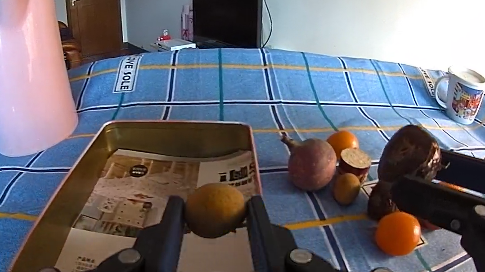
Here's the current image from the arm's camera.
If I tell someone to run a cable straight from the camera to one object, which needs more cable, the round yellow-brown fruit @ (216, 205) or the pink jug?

The pink jug

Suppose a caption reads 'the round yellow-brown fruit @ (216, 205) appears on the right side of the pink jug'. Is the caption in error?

No

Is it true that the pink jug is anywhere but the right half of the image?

Yes

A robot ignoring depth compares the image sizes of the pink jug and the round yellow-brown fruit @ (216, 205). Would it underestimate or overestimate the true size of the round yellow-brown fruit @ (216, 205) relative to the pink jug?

Overestimate

